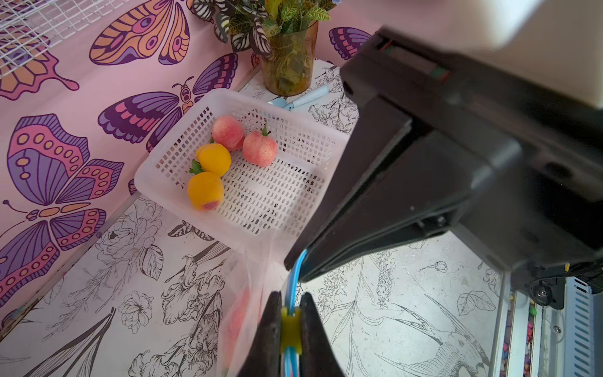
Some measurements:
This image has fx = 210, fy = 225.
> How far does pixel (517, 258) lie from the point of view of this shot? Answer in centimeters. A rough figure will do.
8 cm
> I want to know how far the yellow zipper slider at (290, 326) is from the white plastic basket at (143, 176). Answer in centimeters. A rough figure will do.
41 cm
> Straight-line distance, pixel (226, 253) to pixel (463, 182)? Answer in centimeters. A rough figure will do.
42 cm
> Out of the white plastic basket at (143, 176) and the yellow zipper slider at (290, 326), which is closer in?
the yellow zipper slider
